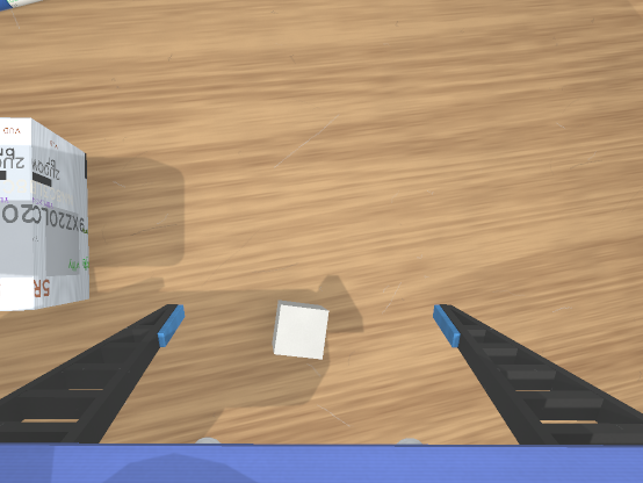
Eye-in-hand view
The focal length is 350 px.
Question: the depth at the surface at (455, 295), in centimetres?
Answer: 27.7

Question: Find the distance between the surface at (246, 136) and the camera. (Unit: centimetres)
Answer: 25.6

Question: If I'm looking through this camera, how far away is the cube at pixel (300, 330), in centimetres?
Answer: 22.2

Question: Let me know the depth of the surface at (190, 216). (Unit: centimetres)
Answer: 24.5

Question: How far is the surface at (344, 168) from where the picture was taken, in centimetres?
Answer: 26.8

Question: For this image, determine the depth of the surface at (257, 418). (Unit: centimetres)
Answer: 24.4

Question: Compute the depth of the surface at (305, 26) in camera coordinates. (Unit: centimetres)
Answer: 27.0

